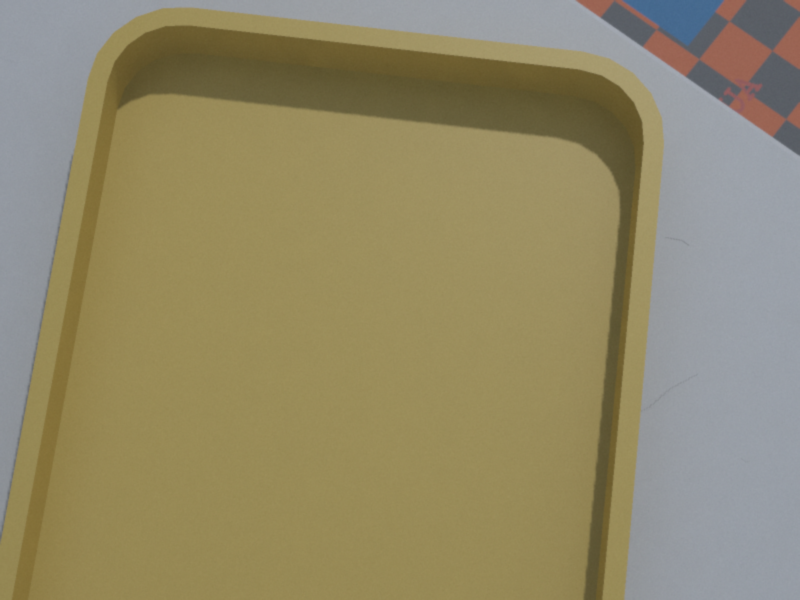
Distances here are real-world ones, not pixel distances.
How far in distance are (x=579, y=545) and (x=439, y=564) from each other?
0.032 m

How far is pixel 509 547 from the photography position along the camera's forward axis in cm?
40.6

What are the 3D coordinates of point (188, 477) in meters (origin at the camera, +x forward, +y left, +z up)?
(0.411, 0.048, -0.040)

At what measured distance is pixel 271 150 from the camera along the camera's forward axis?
434mm

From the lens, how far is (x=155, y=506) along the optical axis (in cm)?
40.9

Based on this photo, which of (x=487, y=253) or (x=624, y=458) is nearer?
(x=624, y=458)

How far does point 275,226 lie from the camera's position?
428mm

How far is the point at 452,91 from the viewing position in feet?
1.437

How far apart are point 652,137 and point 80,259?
5.32 inches

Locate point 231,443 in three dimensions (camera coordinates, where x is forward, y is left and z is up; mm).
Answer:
(413, 39, -33)

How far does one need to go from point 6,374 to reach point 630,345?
0.145 m

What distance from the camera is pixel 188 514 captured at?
1.340ft

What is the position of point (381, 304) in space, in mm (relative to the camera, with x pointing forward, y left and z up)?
(422, 4, -1)

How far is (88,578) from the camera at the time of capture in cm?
40.4

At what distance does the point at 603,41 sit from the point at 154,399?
0.462 feet

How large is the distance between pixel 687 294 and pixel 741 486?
0.047 meters

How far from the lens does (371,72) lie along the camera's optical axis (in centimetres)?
43.9

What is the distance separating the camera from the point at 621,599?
38.7 centimetres

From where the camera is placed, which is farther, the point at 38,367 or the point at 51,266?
the point at 51,266

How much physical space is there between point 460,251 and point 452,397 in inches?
1.40
